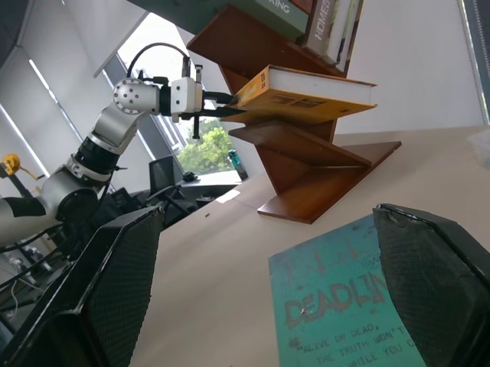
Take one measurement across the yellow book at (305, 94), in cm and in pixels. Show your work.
True span ≈ 19.1 cm
Endpoints: (236, 94), (371, 94)
Span in the image = 371 - 236 = 135 px
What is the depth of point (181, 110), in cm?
45.1
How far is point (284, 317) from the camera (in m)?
0.32
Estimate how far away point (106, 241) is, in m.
0.07
